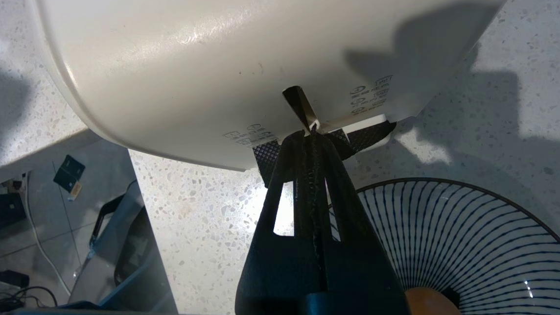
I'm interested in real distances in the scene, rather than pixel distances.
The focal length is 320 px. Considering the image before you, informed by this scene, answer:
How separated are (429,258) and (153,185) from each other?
210 mm

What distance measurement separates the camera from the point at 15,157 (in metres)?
0.280

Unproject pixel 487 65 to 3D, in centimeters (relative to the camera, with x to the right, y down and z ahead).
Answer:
(13.9, -6.2, 21.2)

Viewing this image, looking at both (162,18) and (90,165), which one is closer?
(162,18)

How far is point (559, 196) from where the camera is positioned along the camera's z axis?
0.658 feet

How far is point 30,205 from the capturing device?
1.323 m

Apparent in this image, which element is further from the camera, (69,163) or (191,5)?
(69,163)

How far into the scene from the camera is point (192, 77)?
0.080 m

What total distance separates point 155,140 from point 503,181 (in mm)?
217

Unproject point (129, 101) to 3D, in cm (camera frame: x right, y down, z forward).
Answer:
(-4.0, -1.5, 8.2)

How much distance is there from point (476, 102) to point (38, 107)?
352mm

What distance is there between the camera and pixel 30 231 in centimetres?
131.1

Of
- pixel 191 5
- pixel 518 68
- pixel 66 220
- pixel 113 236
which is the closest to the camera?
pixel 191 5

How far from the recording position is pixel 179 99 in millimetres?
84

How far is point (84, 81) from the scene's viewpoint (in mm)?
78

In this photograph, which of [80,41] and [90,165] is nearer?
[80,41]

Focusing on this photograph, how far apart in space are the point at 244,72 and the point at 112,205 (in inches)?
44.07

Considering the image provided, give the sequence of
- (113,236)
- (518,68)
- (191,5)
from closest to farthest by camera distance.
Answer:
(191,5) → (518,68) → (113,236)

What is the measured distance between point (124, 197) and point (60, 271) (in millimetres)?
594

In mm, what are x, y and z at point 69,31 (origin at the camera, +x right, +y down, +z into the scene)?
(-52, -31, 76)

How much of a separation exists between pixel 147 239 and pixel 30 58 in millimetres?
783

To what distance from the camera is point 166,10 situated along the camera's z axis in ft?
0.239

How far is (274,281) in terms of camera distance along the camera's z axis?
0.242 ft
